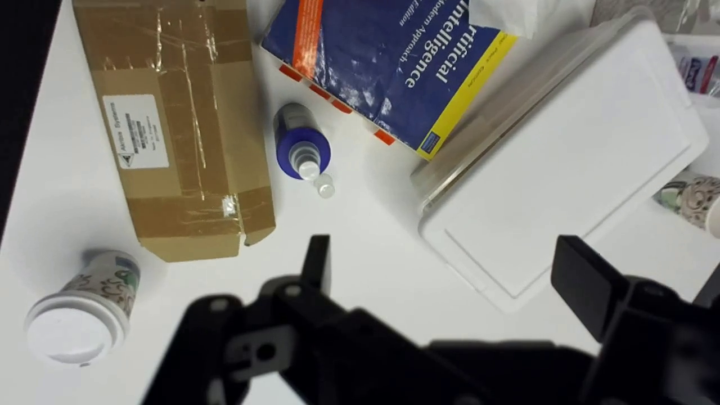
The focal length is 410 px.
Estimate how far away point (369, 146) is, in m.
0.545
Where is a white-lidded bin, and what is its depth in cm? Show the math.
Pixel: (574, 144)
Edges: (442, 256), (672, 58)
Apparent span = sqrt((672 - 442)^2 + (256 - 58)^2) = 303 px
Actual span ≈ 32.9 cm
Depth = focal length * actual span / apparent span = 410 * 32.9 / 303 = 44.5 cm
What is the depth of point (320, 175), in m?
0.541
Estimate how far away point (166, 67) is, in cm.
40.5
